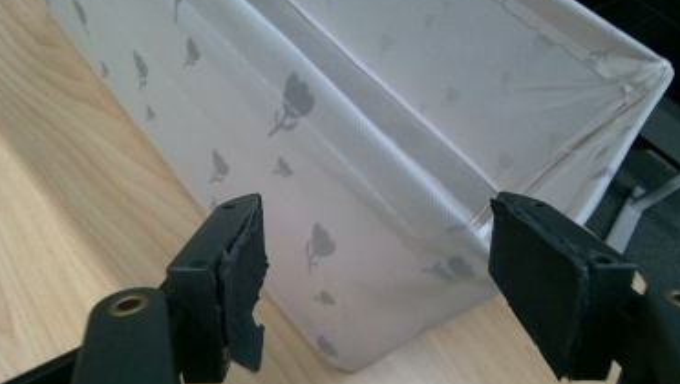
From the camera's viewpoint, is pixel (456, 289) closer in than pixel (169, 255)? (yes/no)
Yes
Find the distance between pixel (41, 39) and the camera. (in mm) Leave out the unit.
382
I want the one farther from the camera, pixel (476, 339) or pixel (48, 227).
pixel (476, 339)
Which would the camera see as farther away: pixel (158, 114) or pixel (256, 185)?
pixel (158, 114)
